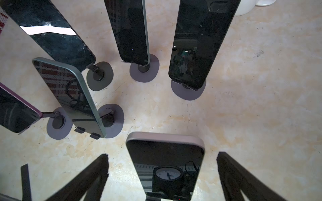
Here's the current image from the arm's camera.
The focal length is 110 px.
Operator: Estimate the real-world distance between the phone at (165,162) and point (35,157).
A) 0.830 meters B) 0.405 meters
Robot: B
Operator: What's the depth of the phone at (165,162) in this frame?
A) 0.112 meters B) 0.446 meters C) 0.056 meters D) 0.223 meters
Robot: A
Operator: Which is at a greater distance from the camera, point (201,170) or point (128,30)?
A) point (201,170) B) point (128,30)
Robot: A
Operator: How far does the camera sit from point (42,185)?
A) 0.574 meters B) 0.282 meters
Robot: B
Operator: How far into the scene is point (138,175), counting from the camera?
A) 0.033 meters B) 0.280 meters C) 0.137 meters D) 0.067 meters
Robot: C
Operator: Of point (262,50) and point (288,155), which lies nearer to the camera?
A) point (262,50) B) point (288,155)
Robot: B
